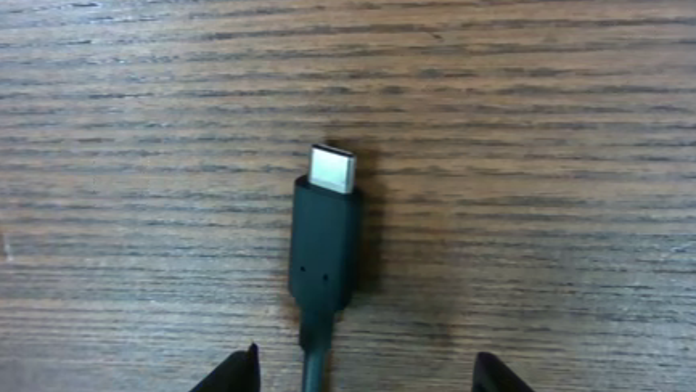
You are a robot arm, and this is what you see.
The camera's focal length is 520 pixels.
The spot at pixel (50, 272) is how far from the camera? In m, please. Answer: 0.108 meters.
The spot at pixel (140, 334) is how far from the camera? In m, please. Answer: 0.111 meters.
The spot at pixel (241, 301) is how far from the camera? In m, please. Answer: 0.104 meters.
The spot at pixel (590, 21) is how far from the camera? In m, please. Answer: 0.075 meters.
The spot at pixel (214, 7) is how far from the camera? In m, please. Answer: 0.081 meters.
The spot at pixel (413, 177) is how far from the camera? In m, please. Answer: 0.089 meters.
